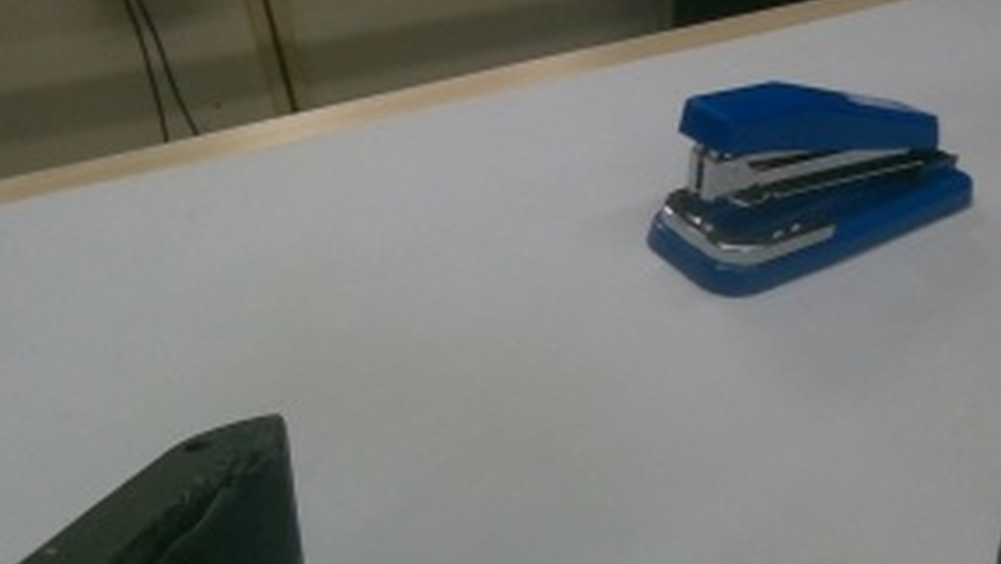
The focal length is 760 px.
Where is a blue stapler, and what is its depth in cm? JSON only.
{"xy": [820, 166], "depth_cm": 28.0}
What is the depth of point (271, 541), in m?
0.083
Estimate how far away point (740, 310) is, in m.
0.260
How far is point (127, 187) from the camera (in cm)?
34.7
